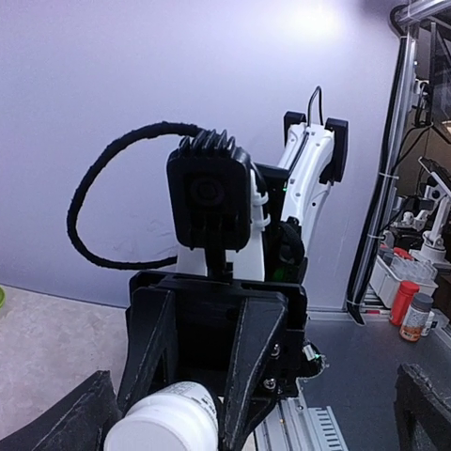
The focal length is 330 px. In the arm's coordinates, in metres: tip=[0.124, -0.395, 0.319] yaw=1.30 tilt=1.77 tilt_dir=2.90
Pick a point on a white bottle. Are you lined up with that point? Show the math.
White bottle: pixel (174, 418)
Spot straight below the gripper: (246, 437)
Error right in the picture ≈ -0.024 m
Error up in the picture ≈ -0.011 m (as if seen from straight overhead; perspective puts the point's pixel above the landing spot)
Picture right, in the arm's axes = (cos(yaw), sin(yaw)) = (cos(1.30), sin(1.30)) = (0.267, 0.964)
Picture up, in the arm's axes = (-sin(yaw), cos(yaw)) = (-0.964, 0.267)
Move = error right × picture right + error up × picture up = -0.024 × (0.267, 0.964) + (-0.011) × (-0.964, 0.267) = (0.004, -0.026) m
Goal = tip + move = (0.124, -0.395) + (0.004, -0.026) = (0.128, -0.421) m
Length of the move = √(0.004² + (-0.026)²) = 0.026 m
Lined up (within 0.02 m)? 0.026 ≥ 0.02, so no
